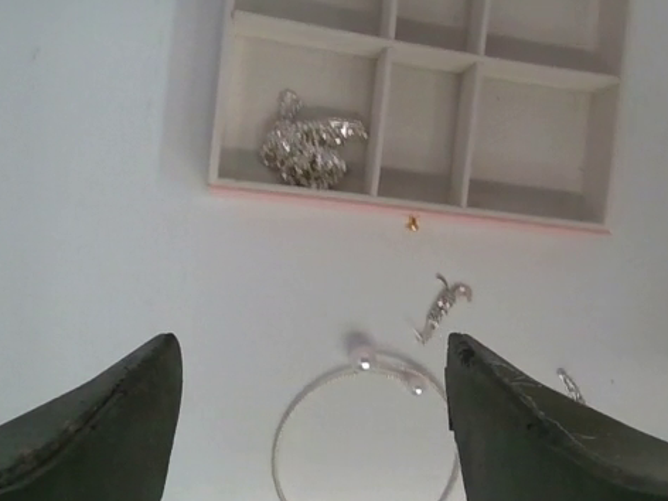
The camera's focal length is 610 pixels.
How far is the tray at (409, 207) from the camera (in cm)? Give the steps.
True size: about 22.0 cm
Edges: (225, 45), (622, 82)
Apparent size = sqrt((622 - 225)^2 + (82 - 45)^2) = 399 px
Distance from the camera = focal length * true size / apparent size = 610 * 22.0 / 399 = 33.6 cm
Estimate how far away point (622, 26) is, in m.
0.336
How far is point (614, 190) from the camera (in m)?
0.364
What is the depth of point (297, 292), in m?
0.337
